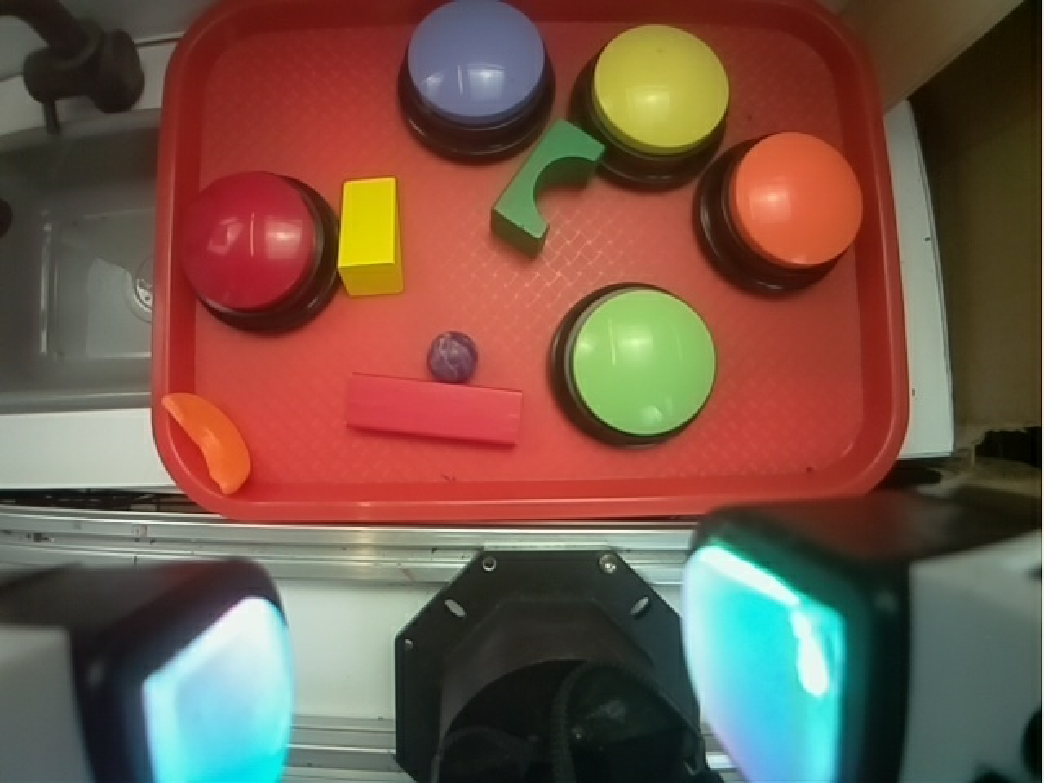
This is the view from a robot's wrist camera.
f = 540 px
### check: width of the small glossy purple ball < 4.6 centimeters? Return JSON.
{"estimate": true}

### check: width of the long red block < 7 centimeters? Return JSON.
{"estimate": true}

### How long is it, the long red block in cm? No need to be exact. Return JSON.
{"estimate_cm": 9}

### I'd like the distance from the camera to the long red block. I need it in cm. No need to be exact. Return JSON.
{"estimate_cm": 28}

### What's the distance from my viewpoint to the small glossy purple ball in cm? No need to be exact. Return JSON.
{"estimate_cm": 27}

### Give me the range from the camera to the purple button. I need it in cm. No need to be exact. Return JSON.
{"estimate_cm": 27}

